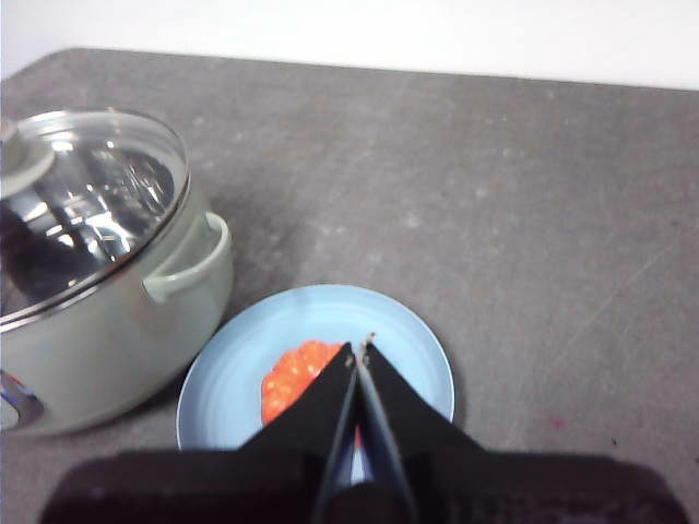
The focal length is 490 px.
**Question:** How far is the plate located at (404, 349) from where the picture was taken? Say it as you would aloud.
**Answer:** sixteen inches

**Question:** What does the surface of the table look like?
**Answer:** Dark grey with faint marks and spots

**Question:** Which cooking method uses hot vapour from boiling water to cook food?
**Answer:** Steaming

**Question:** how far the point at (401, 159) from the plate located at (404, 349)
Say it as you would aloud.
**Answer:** eleven inches

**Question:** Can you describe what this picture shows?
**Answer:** A dark gripper reaches over a round dish holding a bright item, beside a lidded cooking vessel on a tabletop.

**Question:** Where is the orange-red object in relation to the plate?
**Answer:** The orange-red object is on the plate.

